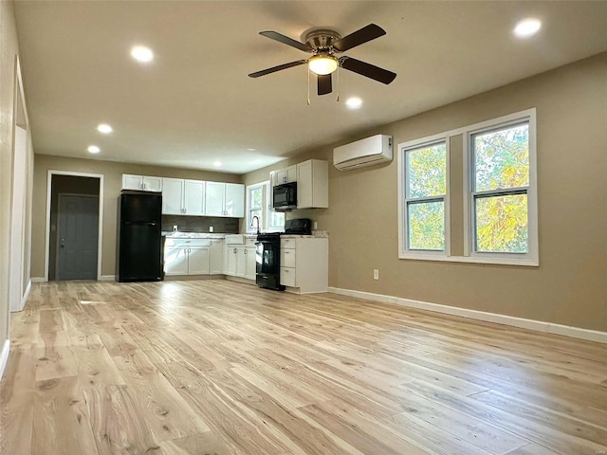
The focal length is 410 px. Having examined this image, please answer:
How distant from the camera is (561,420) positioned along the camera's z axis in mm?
1804

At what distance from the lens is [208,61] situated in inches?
142

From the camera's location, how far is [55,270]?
8742 millimetres

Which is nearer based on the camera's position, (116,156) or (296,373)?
(296,373)

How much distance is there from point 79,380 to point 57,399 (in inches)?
11.1

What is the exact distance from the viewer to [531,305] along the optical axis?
379cm

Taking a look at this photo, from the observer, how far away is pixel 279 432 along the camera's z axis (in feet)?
5.46

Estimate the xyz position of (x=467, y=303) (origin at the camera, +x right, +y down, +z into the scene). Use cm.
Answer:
(174, 81, 436)

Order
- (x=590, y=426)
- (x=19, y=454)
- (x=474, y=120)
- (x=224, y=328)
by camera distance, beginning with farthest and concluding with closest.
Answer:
(x=474, y=120) > (x=224, y=328) > (x=590, y=426) > (x=19, y=454)

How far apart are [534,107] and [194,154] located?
218 inches

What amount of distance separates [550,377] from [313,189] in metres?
4.52

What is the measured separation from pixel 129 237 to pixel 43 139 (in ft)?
7.23

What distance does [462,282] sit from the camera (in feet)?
14.5

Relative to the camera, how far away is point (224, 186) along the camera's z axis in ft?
30.1

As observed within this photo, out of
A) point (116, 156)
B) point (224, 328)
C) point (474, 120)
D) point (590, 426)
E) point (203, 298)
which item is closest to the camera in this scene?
point (590, 426)

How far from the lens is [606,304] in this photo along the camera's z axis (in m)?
3.28

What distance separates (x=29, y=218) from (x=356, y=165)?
479cm

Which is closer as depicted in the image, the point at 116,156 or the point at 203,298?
the point at 203,298

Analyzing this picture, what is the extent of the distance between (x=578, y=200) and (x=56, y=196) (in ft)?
30.7

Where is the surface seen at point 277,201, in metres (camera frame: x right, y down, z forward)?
(-0.46, -0.46, 7.29)

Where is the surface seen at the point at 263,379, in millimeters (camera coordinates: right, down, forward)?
(-228, 860, 2320)

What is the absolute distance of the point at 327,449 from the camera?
153 centimetres

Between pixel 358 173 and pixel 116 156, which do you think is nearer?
pixel 358 173
